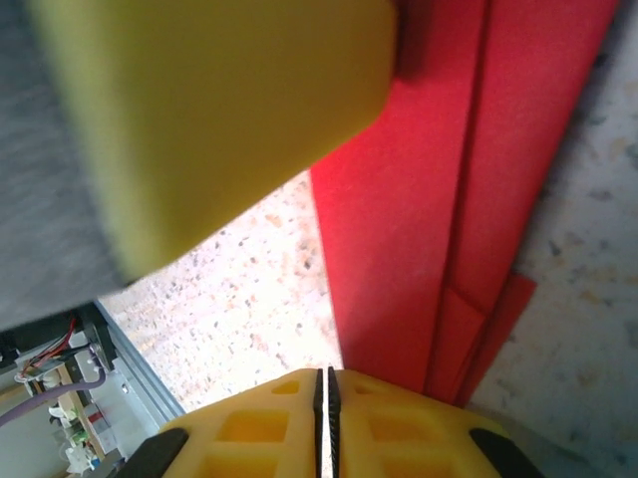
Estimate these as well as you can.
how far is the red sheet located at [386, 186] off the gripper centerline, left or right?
Right 0.010 m
